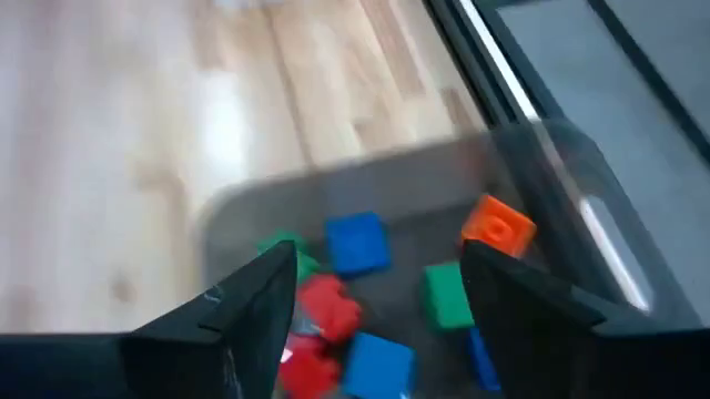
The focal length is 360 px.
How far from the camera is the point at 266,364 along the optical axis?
2.91 inches

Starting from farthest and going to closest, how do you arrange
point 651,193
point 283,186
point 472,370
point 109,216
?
point 651,193 → point 109,216 → point 472,370 → point 283,186

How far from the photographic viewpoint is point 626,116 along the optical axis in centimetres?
127.7

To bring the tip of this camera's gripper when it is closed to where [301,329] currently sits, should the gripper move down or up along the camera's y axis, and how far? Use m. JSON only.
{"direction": "down", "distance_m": 0.050}

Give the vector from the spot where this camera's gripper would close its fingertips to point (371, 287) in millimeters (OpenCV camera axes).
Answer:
(0, 38, 120)

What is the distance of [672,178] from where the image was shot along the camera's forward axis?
3.897 ft

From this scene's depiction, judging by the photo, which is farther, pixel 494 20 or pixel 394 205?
pixel 494 20

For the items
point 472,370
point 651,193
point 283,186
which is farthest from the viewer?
point 651,193

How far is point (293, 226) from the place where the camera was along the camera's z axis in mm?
217

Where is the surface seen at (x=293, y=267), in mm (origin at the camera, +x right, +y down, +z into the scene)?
(-15, 17, 91)

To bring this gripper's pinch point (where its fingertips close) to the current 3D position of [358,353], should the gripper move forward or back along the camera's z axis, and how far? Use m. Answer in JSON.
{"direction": "forward", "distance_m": 0.074}

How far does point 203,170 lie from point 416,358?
0.642 ft

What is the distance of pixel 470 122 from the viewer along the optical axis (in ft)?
0.910

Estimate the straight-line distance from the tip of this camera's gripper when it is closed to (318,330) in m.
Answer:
0.096

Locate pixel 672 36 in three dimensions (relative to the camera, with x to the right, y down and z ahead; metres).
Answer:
(1.249, -0.636, 1.398)

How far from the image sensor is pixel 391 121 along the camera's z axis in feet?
0.915

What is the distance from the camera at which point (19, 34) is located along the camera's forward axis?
32.1 centimetres

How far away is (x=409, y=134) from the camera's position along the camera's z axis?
0.274m

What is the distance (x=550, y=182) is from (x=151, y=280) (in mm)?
255

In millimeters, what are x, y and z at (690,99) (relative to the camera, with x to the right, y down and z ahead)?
(1217, -358, 1290)

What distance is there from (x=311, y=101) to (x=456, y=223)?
14.7cm

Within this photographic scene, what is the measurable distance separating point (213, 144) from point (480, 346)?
8.98 inches

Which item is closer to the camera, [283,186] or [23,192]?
[283,186]

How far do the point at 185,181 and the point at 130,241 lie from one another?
0.055 meters

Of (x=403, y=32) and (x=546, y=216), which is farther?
(x=403, y=32)

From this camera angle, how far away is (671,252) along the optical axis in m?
1.079

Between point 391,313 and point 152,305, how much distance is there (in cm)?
15.2
